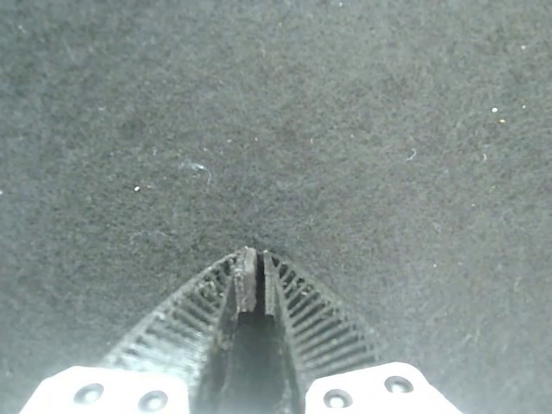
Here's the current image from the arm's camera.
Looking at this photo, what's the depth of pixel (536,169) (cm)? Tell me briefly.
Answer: The distance from the camera to pixel (536,169) is 12.8 cm.
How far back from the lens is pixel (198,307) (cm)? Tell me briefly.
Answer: Pixel (198,307) lies at roughly 10.5 cm from the camera.
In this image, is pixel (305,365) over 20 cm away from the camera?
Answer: Nope.
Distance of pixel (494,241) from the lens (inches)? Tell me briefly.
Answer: In camera coordinates, pixel (494,241) has a depth of 5.1 in.
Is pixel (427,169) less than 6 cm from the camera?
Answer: Nope.
